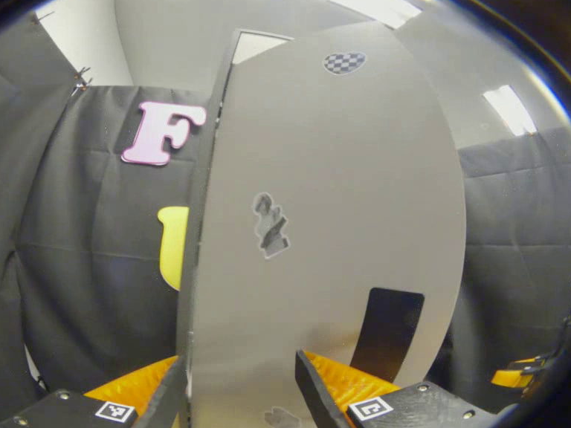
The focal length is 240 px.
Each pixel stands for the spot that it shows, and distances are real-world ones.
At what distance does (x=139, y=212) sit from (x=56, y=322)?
59.7 cm

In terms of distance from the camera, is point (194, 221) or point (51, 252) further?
point (51, 252)

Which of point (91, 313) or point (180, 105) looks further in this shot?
point (180, 105)

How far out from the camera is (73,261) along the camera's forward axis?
565 mm

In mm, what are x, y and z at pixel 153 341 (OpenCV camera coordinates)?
(-458, 524, 643)

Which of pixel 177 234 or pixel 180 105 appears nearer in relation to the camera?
pixel 177 234

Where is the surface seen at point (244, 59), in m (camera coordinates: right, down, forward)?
(-0.054, -0.336, 0.355)

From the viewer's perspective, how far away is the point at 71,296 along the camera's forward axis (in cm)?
52.4

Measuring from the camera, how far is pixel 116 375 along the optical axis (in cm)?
53.4

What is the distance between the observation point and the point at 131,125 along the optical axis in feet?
2.625

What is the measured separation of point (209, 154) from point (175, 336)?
75.9 centimetres

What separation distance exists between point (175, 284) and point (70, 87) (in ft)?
4.022

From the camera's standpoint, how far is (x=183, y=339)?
0.272 metres

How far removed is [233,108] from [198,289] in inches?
12.02

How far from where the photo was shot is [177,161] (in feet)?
2.800

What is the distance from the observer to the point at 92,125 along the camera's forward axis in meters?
0.706

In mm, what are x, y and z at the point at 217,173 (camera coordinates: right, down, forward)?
(-90, -64, 309)

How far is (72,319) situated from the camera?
1.647 ft

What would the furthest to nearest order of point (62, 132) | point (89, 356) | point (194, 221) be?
point (62, 132) > point (89, 356) > point (194, 221)

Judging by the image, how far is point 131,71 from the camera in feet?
6.216

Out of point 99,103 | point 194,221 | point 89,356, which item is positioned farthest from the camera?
point 99,103

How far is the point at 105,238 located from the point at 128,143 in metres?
0.451

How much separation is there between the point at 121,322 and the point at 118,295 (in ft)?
0.395
